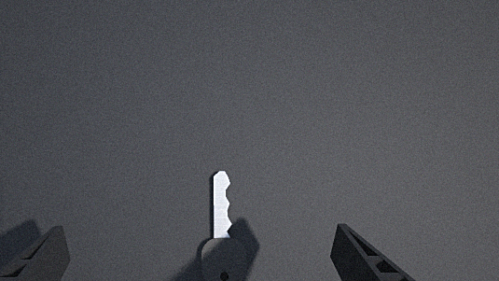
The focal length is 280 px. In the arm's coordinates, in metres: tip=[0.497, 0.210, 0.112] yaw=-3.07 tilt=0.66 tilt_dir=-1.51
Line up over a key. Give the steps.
Key: at (222, 245)
Going straight down, the gripper lands at: (201, 235)
Error right in the image ≈ 0.011 m
Error up in the image ≈ -0.005 m
Image right, in the arm's axes = (cos(yaw), sin(yaw)) = (cos(-3.07), sin(-3.07)) = (-0.997, -0.072)
Image up, in the arm's axes = (-sin(yaw), cos(yaw)) = (0.072, -0.997)
Move = error right · image right + error up · image up = 0.011 · (-0.997, -0.072) + (-0.005) · (0.072, -0.997) = (-0.011, 0.004) m
New position = tip + move = (0.497, 0.210) + (-0.011, 0.004) = (0.486, 0.214) m
Distance to move = √((-0.011)² + 0.004²) = 0.012 m
Lined up to begin with (within 0.02 m)? 0.012 < 0.02, so yes
